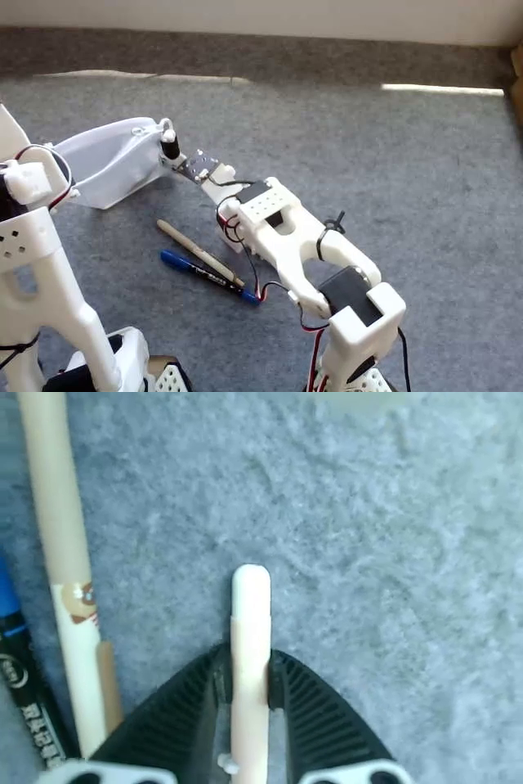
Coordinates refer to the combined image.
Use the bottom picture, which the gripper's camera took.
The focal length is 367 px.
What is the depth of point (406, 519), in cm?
12.3
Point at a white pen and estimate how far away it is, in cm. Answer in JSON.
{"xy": [249, 621], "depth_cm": 12.2}
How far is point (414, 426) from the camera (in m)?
0.12
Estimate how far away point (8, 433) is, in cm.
10.5
